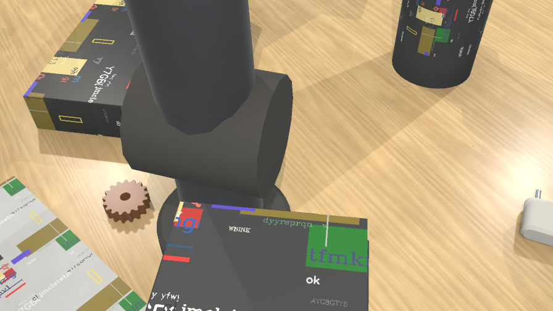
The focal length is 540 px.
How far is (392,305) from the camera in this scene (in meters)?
0.407

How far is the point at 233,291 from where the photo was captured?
22.7 centimetres

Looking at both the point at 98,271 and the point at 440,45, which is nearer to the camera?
the point at 98,271

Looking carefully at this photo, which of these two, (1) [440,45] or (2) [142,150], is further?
(1) [440,45]

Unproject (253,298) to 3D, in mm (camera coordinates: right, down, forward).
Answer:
(-10, 60, 225)

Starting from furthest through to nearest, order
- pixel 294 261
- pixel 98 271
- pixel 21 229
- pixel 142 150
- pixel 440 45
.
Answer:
pixel 440 45
pixel 21 229
pixel 98 271
pixel 142 150
pixel 294 261

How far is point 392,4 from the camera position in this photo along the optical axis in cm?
70.6

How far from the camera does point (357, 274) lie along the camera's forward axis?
23.2 centimetres

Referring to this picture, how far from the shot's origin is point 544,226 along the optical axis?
0.436 meters

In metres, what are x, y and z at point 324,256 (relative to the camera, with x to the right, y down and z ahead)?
(0.021, 0.044, 0.239)

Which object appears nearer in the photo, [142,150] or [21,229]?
[142,150]

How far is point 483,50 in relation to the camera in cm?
63.3

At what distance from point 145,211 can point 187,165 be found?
159 millimetres

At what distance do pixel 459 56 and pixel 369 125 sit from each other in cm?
11.9

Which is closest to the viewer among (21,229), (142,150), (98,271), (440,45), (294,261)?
(294,261)

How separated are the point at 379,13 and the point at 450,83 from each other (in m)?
0.161

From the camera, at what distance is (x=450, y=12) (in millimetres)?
518

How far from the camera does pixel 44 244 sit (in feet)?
1.435

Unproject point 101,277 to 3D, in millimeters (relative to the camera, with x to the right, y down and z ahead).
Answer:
(-134, 94, 415)

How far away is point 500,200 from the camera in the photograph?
18.74 inches

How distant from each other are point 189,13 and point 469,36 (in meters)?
0.377

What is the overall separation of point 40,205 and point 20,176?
5.6cm

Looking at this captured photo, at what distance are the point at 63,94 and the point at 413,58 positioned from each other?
355 millimetres
